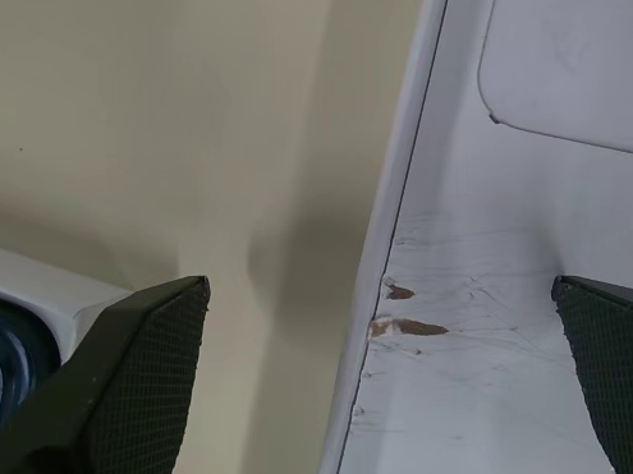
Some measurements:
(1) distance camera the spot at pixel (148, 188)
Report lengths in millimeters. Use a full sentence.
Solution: Looking through the camera, the spot at pixel (148, 188) is about 119 mm away.
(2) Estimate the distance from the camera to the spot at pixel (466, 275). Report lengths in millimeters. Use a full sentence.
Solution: The distance between the lens and the spot at pixel (466, 275) is 104 mm.
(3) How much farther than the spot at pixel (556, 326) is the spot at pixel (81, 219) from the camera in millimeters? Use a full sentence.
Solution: The offset in depth of the spot at pixel (81, 219) relative to the spot at pixel (556, 326) is 20 mm.
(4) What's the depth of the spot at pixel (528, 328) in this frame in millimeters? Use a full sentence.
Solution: The spot at pixel (528, 328) has a depth from the camera of 102 mm.
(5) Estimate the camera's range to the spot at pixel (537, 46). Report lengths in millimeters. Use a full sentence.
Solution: The distance from the camera to the spot at pixel (537, 46) comes out to 99 mm.
